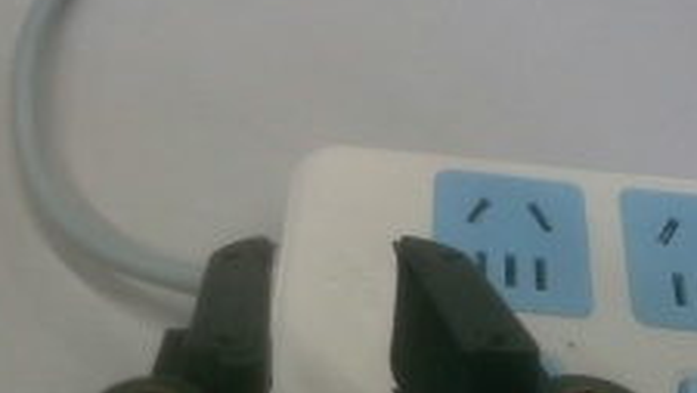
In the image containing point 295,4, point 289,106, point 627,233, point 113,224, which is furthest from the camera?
point 295,4

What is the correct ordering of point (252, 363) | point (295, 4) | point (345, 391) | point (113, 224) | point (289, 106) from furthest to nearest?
point (295, 4) > point (289, 106) > point (113, 224) > point (345, 391) > point (252, 363)

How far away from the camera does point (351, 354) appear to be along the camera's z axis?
13.7 centimetres

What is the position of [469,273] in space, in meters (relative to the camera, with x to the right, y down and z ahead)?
(0.016, 0.011, 0.092)

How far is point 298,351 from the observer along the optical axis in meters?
0.136

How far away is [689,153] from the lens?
20.9 cm

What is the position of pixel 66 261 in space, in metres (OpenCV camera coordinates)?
(-0.076, 0.017, 0.173)

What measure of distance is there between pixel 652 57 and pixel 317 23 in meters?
0.107

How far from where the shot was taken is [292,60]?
0.216 m

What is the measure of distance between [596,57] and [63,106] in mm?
167

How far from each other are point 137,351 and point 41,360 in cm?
2.4

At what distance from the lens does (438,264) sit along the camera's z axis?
0.310 ft

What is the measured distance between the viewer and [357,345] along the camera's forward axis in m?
0.138

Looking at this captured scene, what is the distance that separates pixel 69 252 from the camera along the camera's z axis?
6.88 inches

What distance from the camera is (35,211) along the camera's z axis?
7.09 inches

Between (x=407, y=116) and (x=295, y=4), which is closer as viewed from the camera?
(x=407, y=116)

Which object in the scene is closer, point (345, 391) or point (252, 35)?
point (345, 391)

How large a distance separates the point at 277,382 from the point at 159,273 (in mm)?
44

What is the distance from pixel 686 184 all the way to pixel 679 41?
0.283 ft

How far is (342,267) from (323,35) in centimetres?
10.1

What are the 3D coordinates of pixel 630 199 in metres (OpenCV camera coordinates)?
(0.064, 0.001, 0.161)

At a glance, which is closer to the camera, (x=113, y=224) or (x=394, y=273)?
(x=394, y=273)

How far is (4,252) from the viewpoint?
173 mm
